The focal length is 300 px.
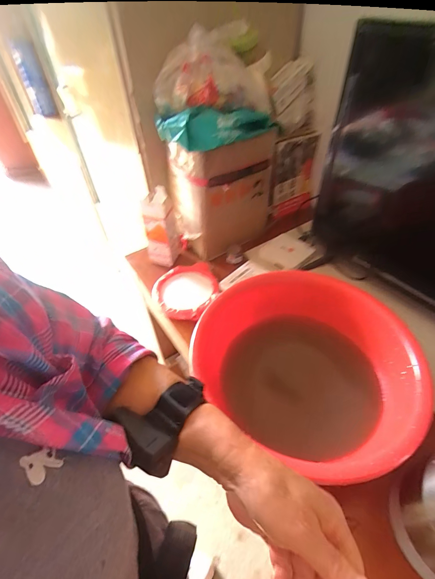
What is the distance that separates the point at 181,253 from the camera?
0.85 m

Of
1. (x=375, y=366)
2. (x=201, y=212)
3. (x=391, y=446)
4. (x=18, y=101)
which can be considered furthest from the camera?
(x=18, y=101)

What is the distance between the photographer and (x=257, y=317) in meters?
0.60

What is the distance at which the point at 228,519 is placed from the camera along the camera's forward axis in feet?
3.42

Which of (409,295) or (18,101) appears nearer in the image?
(409,295)

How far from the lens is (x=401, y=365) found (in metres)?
0.49

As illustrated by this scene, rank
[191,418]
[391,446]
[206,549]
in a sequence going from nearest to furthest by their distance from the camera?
[191,418], [391,446], [206,549]

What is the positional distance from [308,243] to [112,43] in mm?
615

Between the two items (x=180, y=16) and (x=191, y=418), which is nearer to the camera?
(x=191, y=418)

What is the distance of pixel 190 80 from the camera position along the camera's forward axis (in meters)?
0.57

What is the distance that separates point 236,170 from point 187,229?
204 mm

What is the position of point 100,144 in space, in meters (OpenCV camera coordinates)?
(-0.496, -0.612, 1.284)

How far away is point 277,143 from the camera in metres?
0.75

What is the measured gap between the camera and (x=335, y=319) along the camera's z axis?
584 mm

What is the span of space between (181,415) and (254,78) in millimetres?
674

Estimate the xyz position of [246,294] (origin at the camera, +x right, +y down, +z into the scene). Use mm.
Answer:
(57, 10, 594)

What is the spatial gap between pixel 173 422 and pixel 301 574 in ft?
0.52

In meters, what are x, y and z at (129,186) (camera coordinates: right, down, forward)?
(-0.379, -0.445, 1.313)

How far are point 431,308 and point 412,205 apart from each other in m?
0.37

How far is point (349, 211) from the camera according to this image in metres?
0.86

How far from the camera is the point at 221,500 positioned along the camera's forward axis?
108.3 centimetres

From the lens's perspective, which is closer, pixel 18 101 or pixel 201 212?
pixel 201 212

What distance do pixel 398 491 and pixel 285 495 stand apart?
311 mm
